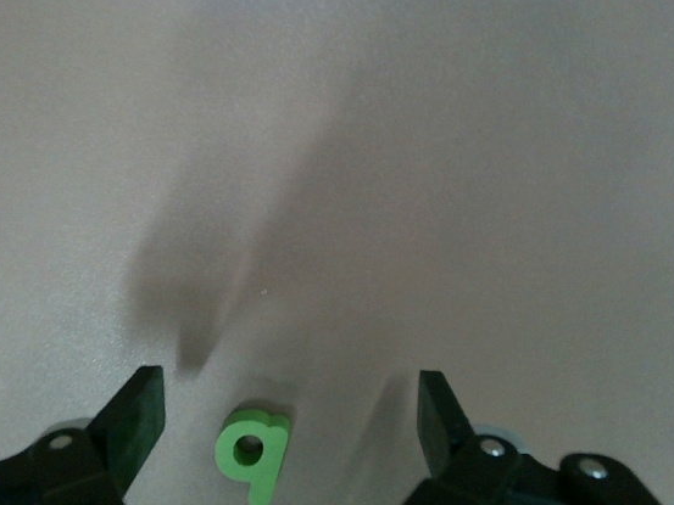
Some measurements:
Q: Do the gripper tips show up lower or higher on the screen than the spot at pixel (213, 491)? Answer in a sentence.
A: The gripper tips are higher in the camera image.
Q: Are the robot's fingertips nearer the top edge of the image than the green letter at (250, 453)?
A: Yes.
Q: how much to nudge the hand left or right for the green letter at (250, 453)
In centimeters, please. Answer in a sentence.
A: Lining my fingers up with the green letter at (250, 453) takes a sideways move of 1.5 centimeters to the left.
